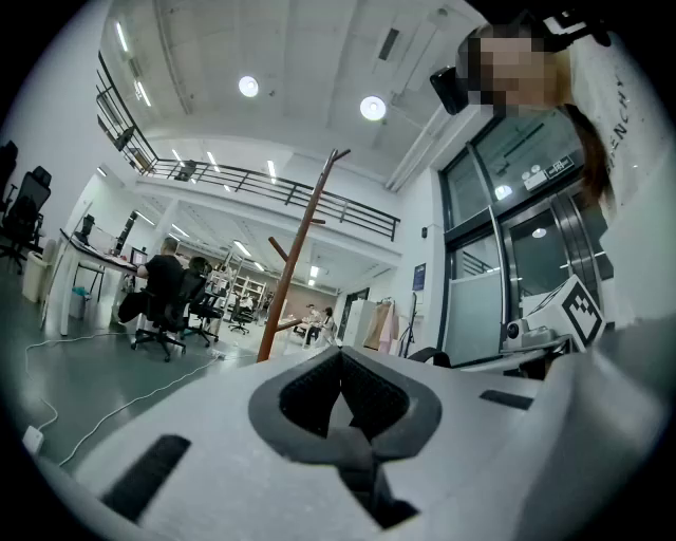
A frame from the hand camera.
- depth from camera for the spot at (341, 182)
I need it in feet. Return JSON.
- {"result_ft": 12.5}
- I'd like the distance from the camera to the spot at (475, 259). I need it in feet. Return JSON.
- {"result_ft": 7.0}
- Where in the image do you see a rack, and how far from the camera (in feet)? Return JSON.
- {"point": [290, 263], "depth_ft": 1.7}
